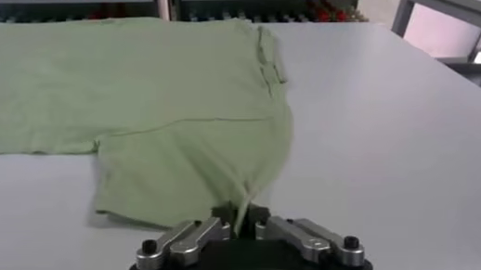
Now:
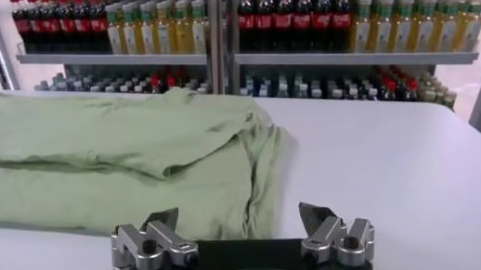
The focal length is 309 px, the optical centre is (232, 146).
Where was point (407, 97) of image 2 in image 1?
hidden
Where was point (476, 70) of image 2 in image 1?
[391, 2]
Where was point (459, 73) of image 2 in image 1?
[377, 6]
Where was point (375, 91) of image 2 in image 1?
hidden
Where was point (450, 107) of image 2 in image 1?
hidden
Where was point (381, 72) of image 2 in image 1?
[314, 7]
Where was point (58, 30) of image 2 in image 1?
out of view
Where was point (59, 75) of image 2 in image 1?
out of view
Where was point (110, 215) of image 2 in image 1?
[163, 110]
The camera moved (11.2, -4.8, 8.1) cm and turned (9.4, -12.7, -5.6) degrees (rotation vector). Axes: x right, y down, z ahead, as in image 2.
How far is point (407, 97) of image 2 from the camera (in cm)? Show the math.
In image 1: hidden, so can't triangulate
Depth ≈ 119.3 cm
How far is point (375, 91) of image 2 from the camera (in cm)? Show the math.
In image 1: hidden, so can't triangulate
Depth ≈ 120.3 cm
